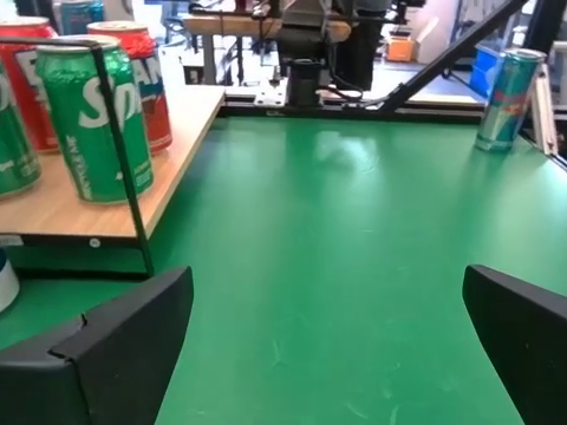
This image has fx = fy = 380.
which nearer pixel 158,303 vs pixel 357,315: pixel 158,303
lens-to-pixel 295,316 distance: 29 cm
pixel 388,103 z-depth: 63 cm
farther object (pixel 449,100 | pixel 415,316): pixel 449,100
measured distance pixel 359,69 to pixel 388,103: 132 cm
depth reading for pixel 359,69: 183 cm
